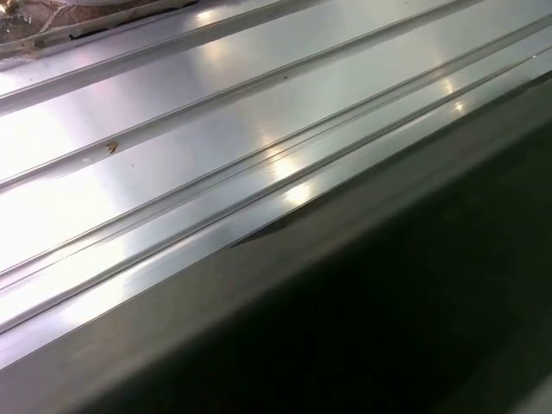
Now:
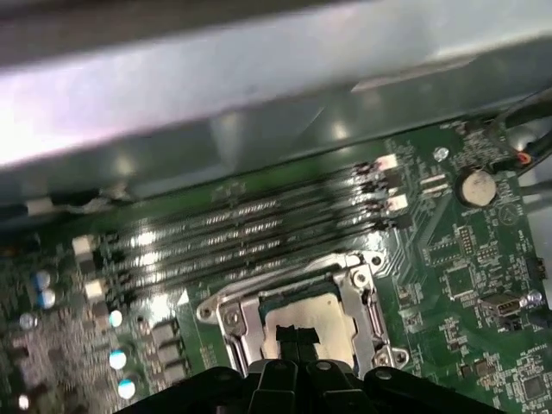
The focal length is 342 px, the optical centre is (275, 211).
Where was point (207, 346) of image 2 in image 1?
out of view
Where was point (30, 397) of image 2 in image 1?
out of view
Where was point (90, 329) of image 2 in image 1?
out of view
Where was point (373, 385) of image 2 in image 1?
on the gripper
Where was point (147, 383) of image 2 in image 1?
out of view
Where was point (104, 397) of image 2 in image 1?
out of view
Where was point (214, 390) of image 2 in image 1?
on the gripper
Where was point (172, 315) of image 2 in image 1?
out of view
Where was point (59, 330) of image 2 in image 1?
out of view
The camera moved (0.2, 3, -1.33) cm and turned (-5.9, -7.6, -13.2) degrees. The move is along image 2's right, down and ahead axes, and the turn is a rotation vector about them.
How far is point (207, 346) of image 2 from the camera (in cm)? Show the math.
In image 1: out of view, so can't triangulate
Depth by eye ≈ 17.7 cm
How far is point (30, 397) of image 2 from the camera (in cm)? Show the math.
In image 1: out of view, so can't triangulate
Depth by eye ≈ 16.1 cm
